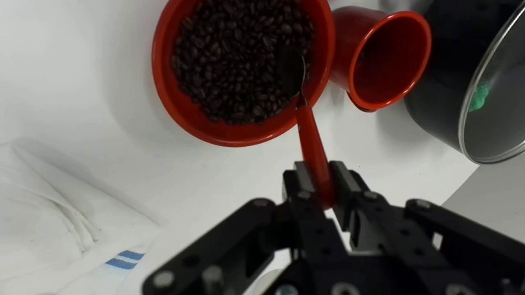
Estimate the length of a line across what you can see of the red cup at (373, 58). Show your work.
Actual size ≈ 8.8 cm
Edge pixels: (334, 57), (427, 61)
Size in pixels = √((427 - 334)² + (61 - 57)²) = 93 px
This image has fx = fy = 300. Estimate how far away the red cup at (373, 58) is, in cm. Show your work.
Depth = focal length · actual size / size in pixels = 300 · 8.8 / 93 = 28.4 cm
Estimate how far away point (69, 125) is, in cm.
27.7
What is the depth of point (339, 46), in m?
0.273
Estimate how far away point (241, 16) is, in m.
0.263
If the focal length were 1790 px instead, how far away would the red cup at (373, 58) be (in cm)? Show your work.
Depth = focal length · actual size / size in pixels = 1790 · 8.8 / 93 = 169.4 cm
